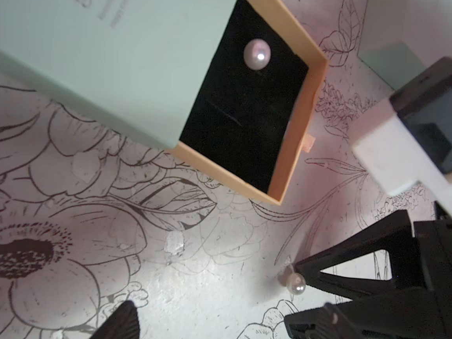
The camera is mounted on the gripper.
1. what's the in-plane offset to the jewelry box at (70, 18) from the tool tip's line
Shift it 5.1 cm left and 9.0 cm up.
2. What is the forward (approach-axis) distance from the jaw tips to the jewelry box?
Still 3.4 cm.
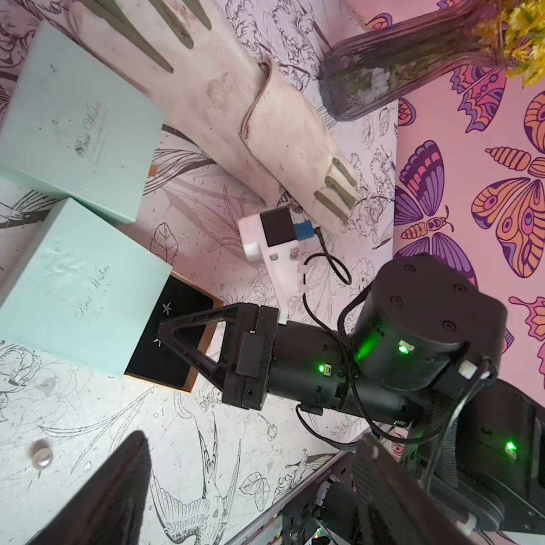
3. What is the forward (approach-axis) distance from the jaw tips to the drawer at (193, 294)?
Still 19.8 cm.
